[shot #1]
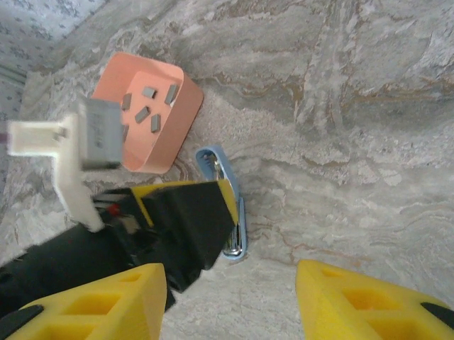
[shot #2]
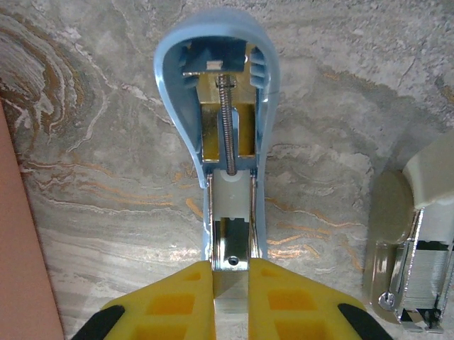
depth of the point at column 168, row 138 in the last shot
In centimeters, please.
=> 11.3 cm.
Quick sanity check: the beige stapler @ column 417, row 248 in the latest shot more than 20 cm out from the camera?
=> No.
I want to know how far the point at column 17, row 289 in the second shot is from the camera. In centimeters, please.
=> 11.3 cm.
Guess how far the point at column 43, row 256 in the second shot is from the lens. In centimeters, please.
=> 13.3 cm.
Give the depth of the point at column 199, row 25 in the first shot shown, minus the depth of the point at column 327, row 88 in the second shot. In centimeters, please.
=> 27.4 cm.
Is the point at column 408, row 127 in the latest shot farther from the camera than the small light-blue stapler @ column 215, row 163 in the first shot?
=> No.
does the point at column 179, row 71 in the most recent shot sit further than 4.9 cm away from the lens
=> Yes.
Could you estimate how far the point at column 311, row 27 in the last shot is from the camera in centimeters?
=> 9.8 cm.
